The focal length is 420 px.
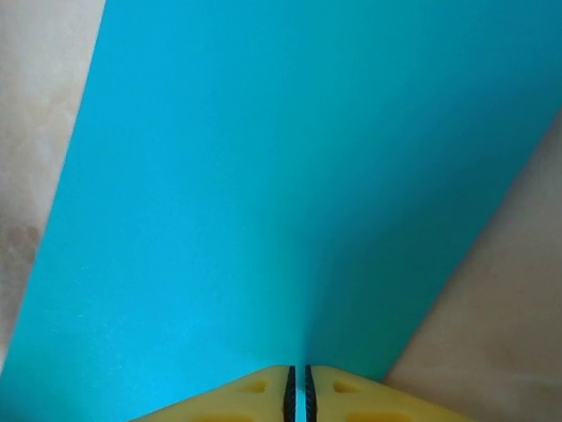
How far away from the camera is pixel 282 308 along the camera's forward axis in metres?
0.091

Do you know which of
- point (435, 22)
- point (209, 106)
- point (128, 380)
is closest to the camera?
point (435, 22)

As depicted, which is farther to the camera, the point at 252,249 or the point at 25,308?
the point at 25,308

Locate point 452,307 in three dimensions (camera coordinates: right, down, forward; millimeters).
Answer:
(30, 17, 71)

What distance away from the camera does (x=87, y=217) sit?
4.38 inches

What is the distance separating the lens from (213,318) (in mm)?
101

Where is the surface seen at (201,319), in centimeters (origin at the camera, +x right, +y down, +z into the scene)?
(-2.0, 2.7, 10.3)

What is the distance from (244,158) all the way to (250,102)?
0.037ft

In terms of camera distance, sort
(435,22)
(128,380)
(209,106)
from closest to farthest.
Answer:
(435,22)
(209,106)
(128,380)

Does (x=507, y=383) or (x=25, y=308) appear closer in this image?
(x=507, y=383)

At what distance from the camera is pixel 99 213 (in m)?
0.109

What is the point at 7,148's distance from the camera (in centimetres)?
16.1

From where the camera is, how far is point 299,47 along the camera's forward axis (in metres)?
0.076

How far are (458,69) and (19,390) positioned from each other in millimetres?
154

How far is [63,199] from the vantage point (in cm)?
11.3

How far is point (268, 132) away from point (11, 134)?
12.1cm

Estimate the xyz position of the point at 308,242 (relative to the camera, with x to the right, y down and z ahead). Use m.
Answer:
(0.006, 0.006, 0.085)

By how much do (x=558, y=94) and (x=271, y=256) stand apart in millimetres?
59

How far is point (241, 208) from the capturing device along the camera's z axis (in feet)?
0.300

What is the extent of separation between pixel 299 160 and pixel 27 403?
0.123 metres

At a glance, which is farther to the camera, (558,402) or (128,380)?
(128,380)

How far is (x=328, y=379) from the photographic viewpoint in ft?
0.260

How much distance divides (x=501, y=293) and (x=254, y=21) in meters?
0.065
